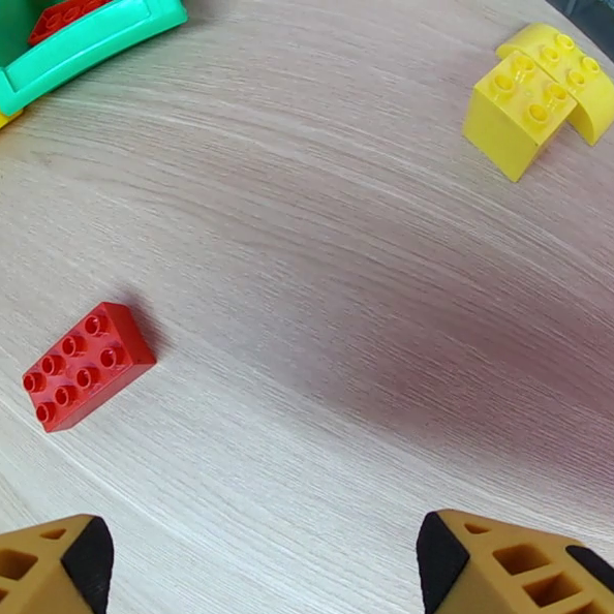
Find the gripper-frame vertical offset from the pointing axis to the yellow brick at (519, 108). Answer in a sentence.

The TCP, moving up or down in the end effector's frame to center on the yellow brick at (519, 108), needs to go 9.9 cm up.

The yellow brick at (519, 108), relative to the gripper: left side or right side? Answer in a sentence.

The lateral correction needed for the yellow brick at (519, 108) is to the right.

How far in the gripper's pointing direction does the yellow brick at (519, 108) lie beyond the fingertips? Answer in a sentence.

Along where the gripper points, the separation between its tips and the yellow brick at (519, 108) is 7.9 cm.

